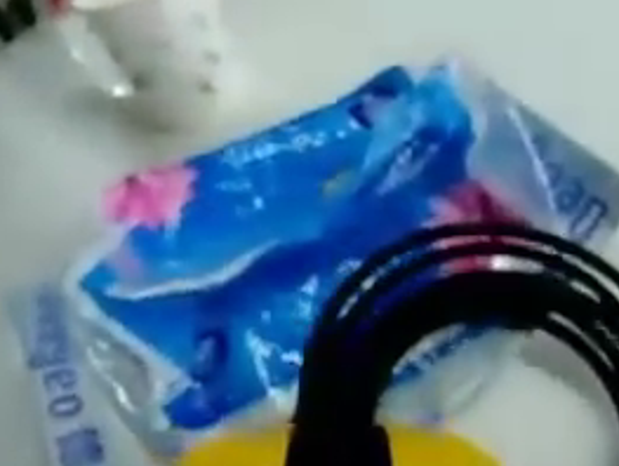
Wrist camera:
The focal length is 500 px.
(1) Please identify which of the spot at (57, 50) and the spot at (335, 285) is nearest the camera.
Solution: The spot at (335, 285) is closer to the camera.
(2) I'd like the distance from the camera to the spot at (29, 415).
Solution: That's 16.5cm.
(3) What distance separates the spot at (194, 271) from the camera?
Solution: Around 13.9cm.
